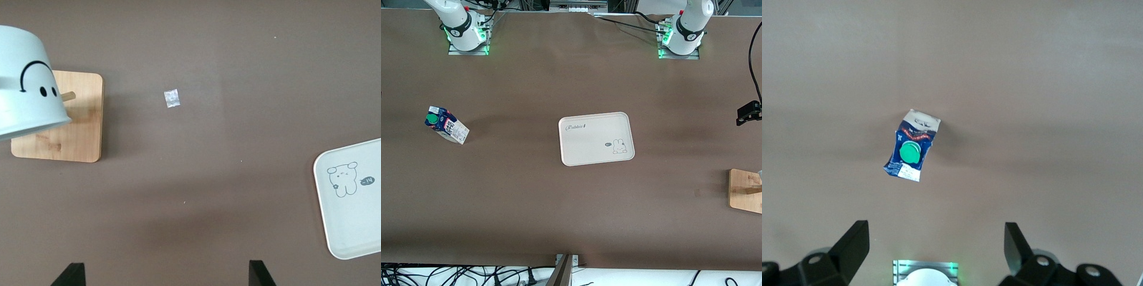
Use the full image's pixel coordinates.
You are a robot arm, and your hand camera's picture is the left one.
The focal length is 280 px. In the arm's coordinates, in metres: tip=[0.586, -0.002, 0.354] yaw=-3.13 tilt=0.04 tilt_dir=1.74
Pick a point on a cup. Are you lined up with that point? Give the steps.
Cup: pixel (8, 81)
Spot straight below the gripper: (180, 172)
Error right in the picture ≈ -0.134 m
Error up in the picture ≈ 0.124 m
Picture right, in the arm's axes = (cos(yaw), sin(yaw)) = (cos(-3.13), sin(-3.13)) = (-1.000, -0.012)
Picture up, in the arm's axes = (-sin(yaw), cos(yaw)) = (0.012, -1.000)
Move = error right × picture right + error up × picture up = -0.134 × (-1.000, -0.012) + 0.124 × (0.012, -1.000) = (0.135, -0.122) m
Goal = tip + move = (0.586, -0.002) + (0.135, -0.122) = (0.721, -0.124) m
Distance to move = √(0.135² + (-0.122)²) = 0.182 m
Lined up (within 0.02 m)? 0.182 ≥ 0.02, so no
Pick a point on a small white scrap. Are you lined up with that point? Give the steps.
Small white scrap: pixel (171, 97)
Spot straight below the gripper: (180, 172)
Error right in the picture ≈ -0.012 m
Error up in the picture ≈ 0.138 m
Picture right, in the arm's axes = (cos(yaw), sin(yaw)) = (cos(-3.13), sin(-3.13)) = (-1.000, -0.012)
Picture up, in the arm's axes = (-sin(yaw), cos(yaw)) = (0.012, -1.000)
Move = error right × picture right + error up × picture up = -0.012 × (-1.000, -0.012) + 0.138 × (0.012, -1.000) = (0.014, -0.138) m
Goal = tip + move = (0.586, -0.002) + (0.014, -0.138) = (0.600, -0.140) m
Distance to move = √(0.014² + (-0.138)²) = 0.139 m
Lined up (within 0.02 m)? 0.139 ≥ 0.02, so no
